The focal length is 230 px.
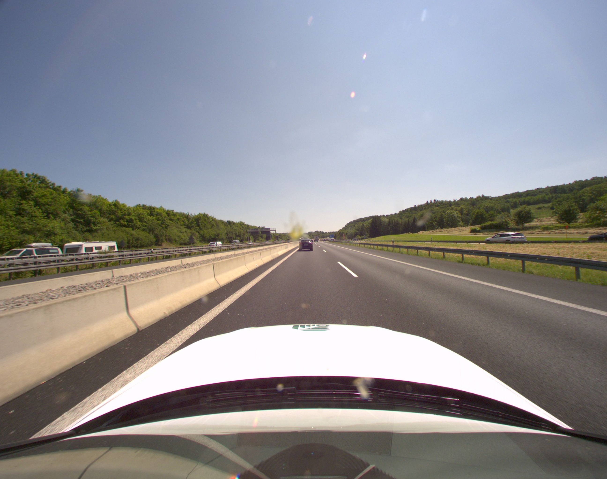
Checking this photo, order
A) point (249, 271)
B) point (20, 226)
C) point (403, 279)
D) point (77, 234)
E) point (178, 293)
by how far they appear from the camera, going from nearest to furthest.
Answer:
point (178, 293), point (403, 279), point (249, 271), point (20, 226), point (77, 234)

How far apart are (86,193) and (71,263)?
140ft

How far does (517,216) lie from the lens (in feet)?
211

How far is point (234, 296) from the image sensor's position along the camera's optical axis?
6.11 meters

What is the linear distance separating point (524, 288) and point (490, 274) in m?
2.60

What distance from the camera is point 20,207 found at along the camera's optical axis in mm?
33334

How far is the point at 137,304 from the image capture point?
4.09 metres

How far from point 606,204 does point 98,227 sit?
10651 cm

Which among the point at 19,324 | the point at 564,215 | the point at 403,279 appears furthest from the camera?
the point at 564,215

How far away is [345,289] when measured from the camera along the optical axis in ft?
22.0

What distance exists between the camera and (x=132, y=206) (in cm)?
6130

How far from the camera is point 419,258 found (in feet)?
54.4

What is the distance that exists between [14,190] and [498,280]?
59.0 m

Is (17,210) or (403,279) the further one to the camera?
(17,210)

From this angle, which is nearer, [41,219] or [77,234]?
[41,219]

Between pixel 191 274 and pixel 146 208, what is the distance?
257 feet

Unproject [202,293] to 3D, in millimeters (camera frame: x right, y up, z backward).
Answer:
(-2829, -1486, -6129)

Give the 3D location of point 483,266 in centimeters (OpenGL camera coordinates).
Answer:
(874, -140, -1128)

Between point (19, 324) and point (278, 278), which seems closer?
point (19, 324)

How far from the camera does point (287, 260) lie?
16.6 metres

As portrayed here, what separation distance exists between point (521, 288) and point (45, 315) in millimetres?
9962

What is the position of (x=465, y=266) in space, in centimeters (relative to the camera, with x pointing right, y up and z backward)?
(791, -142, -1137)

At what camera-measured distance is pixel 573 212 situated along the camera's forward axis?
5641 cm
